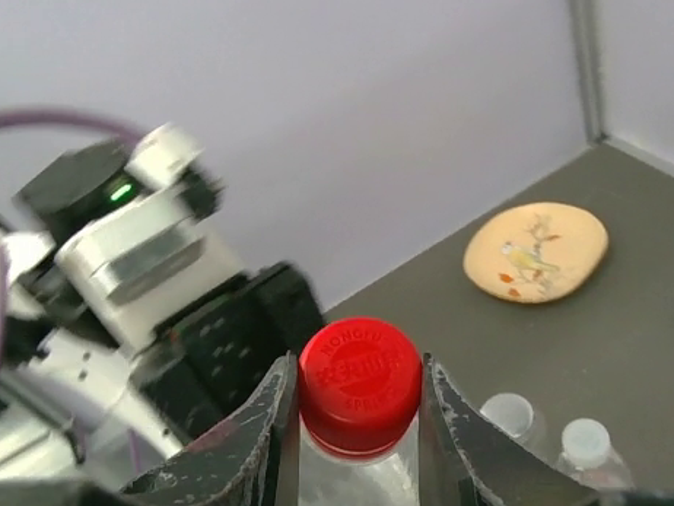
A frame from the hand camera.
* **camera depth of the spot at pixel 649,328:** 0.668 meters
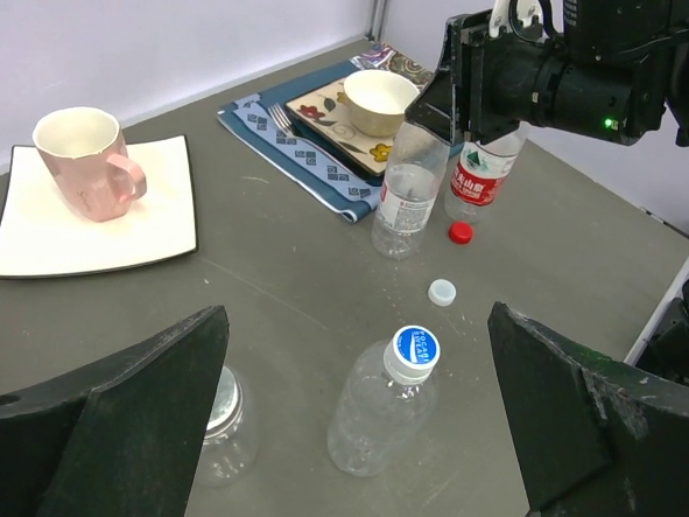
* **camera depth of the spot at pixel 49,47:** 0.572 meters
